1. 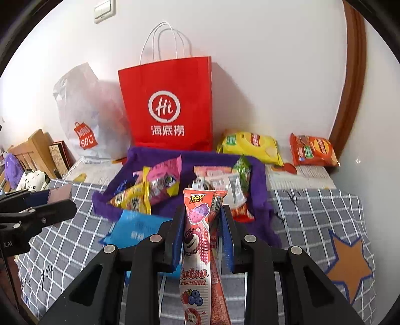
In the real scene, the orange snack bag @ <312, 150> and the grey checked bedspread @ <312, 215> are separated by 233 mm, point to point.
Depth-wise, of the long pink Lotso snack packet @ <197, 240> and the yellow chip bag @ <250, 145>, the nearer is the long pink Lotso snack packet.
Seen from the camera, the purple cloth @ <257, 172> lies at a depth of 338 mm.
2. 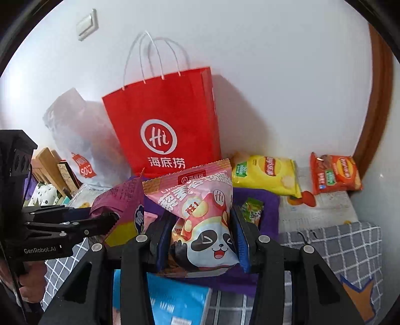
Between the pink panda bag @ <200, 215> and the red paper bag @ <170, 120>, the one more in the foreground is the pink panda bag.
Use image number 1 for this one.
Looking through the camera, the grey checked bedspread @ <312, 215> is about 262 mm away.
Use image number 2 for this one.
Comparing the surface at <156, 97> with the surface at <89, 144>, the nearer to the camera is the surface at <156, 97>.
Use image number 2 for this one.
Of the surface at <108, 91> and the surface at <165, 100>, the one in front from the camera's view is the surface at <165, 100>.
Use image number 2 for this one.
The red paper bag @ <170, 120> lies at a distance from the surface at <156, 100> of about 46 mm.
